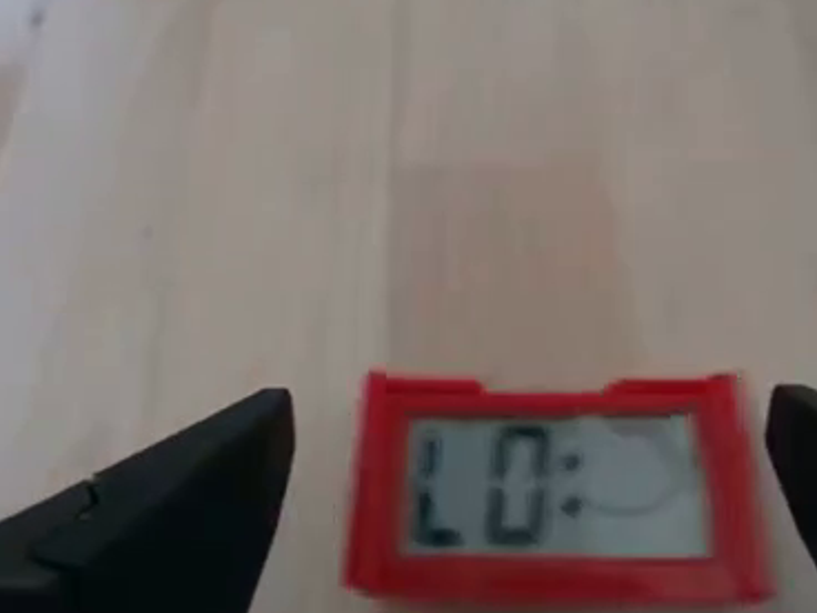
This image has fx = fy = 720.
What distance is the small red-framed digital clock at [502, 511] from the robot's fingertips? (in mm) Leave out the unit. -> 19
